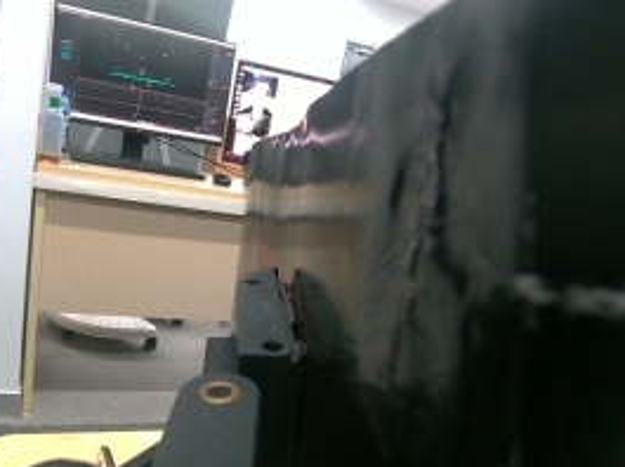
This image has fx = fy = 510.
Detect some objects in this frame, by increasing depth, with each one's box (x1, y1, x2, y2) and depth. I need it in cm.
plastic bottle: [38, 85, 66, 158], 136.6 cm
wooden desk: [21, 163, 245, 413], 142.5 cm
black computer monitor: [50, 5, 236, 160], 168.0 cm
black computer monitor: [222, 61, 333, 163], 182.1 cm

